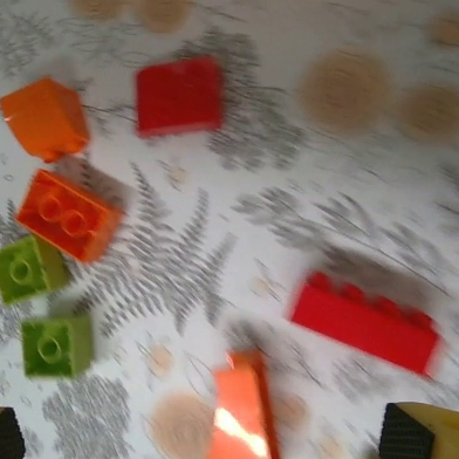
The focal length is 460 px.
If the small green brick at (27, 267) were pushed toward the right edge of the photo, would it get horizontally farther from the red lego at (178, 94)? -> no
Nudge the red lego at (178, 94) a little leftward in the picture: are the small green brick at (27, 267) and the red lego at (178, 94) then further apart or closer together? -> closer together
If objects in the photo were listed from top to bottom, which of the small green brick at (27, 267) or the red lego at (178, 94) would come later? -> the small green brick
